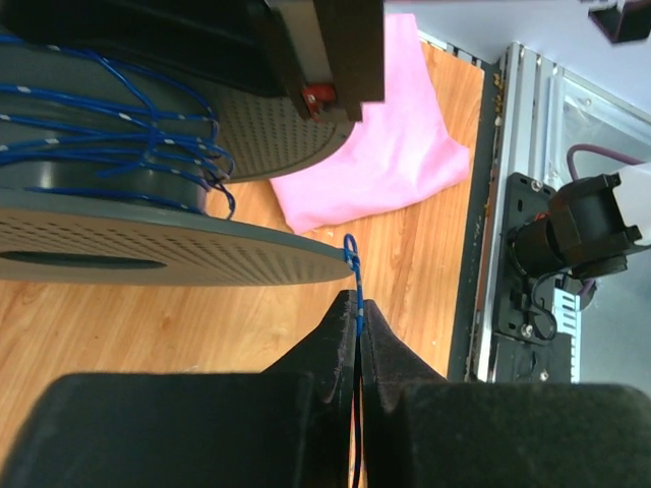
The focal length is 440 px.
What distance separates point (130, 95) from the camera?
14.1 centimetres

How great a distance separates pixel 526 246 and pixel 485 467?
0.47 metres

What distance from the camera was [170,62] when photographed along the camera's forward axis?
120 mm

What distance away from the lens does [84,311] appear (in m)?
0.35

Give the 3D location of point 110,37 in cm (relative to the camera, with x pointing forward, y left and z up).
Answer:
(12.0, 5.7, 5.5)

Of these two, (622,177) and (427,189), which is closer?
(622,177)

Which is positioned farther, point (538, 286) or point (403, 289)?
point (538, 286)

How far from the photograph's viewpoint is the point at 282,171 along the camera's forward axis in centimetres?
23.3

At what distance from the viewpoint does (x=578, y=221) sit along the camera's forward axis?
370mm

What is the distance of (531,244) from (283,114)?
35.6 centimetres

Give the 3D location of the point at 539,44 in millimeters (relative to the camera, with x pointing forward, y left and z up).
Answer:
(597, -303, 283)

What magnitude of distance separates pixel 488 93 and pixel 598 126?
0.18m

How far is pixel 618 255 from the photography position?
354 mm

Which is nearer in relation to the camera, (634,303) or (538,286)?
(538,286)

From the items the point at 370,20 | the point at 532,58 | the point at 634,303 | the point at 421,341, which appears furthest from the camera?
the point at 532,58

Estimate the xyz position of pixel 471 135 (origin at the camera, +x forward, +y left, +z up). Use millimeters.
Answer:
(522, -178, 132)

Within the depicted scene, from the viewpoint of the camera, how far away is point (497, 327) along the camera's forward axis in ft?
1.46

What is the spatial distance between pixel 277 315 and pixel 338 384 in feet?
1.06

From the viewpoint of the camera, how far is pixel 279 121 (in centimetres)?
18.3

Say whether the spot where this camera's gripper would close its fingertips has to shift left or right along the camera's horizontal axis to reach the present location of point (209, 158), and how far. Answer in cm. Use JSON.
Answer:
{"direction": "left", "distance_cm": 5.4}

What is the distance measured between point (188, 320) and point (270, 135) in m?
0.23

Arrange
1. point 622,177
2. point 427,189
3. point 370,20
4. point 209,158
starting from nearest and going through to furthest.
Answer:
1. point 370,20
2. point 209,158
3. point 622,177
4. point 427,189

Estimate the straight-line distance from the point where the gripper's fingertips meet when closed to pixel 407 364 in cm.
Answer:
6.3

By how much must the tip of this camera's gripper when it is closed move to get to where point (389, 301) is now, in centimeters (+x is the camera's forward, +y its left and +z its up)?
(27.8, -5.2, -3.6)

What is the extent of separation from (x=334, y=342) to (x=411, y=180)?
14.59 inches

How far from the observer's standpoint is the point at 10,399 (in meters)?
0.32

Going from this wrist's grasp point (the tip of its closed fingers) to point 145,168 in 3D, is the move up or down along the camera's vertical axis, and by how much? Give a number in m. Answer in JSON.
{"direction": "up", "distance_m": 0.045}
